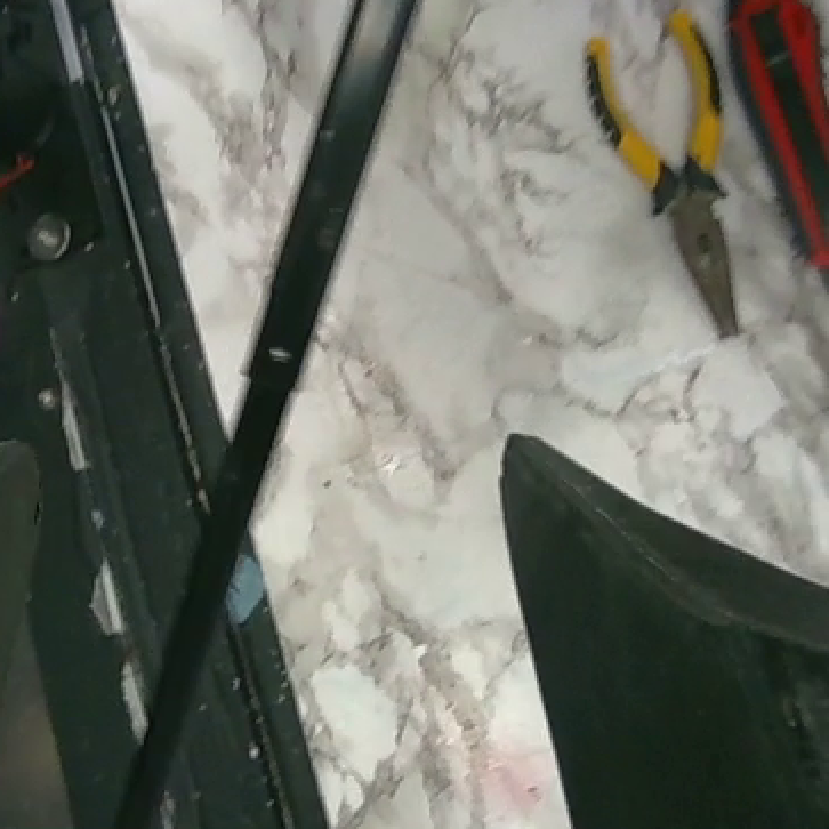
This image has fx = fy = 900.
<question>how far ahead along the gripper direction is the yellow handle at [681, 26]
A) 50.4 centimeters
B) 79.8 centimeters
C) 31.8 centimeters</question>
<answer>C) 31.8 centimeters</answer>
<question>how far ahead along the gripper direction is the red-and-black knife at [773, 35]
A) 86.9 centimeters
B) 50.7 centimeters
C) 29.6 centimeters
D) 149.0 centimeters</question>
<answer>C) 29.6 centimeters</answer>
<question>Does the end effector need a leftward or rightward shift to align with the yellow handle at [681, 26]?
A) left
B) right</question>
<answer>B) right</answer>
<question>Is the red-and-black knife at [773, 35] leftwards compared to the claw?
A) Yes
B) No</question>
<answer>B) No</answer>
